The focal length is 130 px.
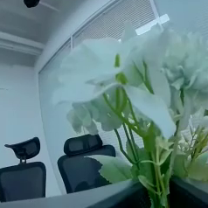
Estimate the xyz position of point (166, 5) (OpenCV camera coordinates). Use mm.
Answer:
(429, -823, 861)

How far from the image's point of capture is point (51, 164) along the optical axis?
208.1 centimetres

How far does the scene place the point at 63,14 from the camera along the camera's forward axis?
2.026 metres

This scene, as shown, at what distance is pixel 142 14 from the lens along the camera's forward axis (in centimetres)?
101.6

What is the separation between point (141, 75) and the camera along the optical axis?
0.283 ft

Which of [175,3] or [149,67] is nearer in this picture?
[149,67]

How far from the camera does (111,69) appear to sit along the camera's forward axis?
0.094 metres

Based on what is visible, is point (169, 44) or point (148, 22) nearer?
point (169, 44)

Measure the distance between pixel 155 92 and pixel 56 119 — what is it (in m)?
1.952

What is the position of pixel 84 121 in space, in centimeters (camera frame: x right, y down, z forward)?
(-1.5, 1.3, 10.9)

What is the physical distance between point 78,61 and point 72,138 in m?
1.189

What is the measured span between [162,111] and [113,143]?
1.156 meters

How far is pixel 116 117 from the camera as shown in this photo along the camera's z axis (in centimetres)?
10.1

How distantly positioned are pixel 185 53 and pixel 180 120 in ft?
0.158

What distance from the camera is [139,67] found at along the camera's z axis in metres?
0.086

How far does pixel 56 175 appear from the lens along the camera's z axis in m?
2.008

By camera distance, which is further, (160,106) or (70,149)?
(70,149)

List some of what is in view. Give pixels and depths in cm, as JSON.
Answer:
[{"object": "stems", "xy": [157, 206], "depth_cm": 8.4}]
